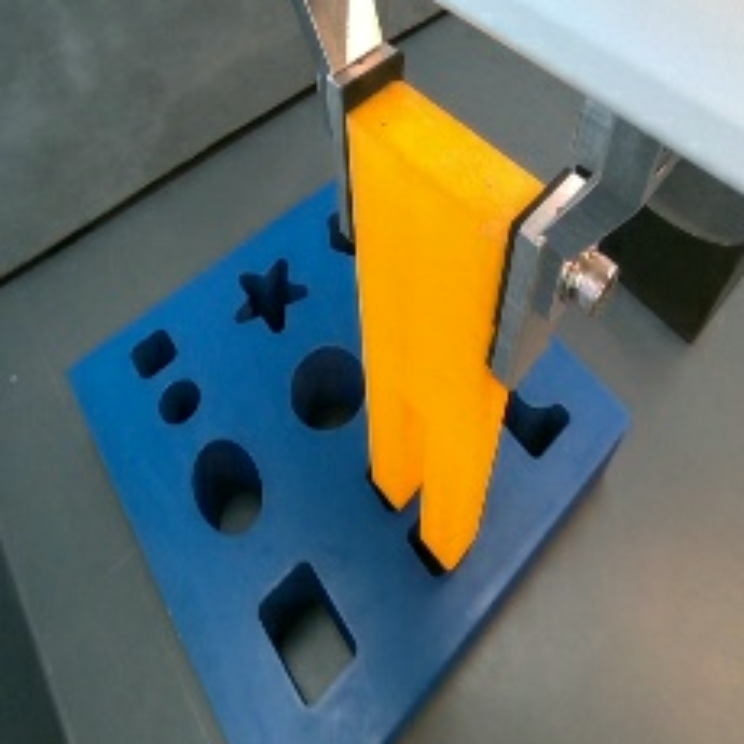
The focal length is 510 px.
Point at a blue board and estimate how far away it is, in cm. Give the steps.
Position in the image: (240, 393)
Edge pixels: (112, 340), (481, 623)
Size in the image = √((481 − 112)² + (623 − 340)²) = 465 px
Real size ≈ 24.0 cm
Distance = focal length × real size ÷ size in the image = 510 × 24.0 ÷ 465 = 26.3 cm
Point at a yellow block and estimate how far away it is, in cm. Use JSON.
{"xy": [435, 208], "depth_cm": 11.8}
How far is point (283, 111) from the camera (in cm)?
47.6
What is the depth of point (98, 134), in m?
0.401
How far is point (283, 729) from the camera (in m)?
0.210
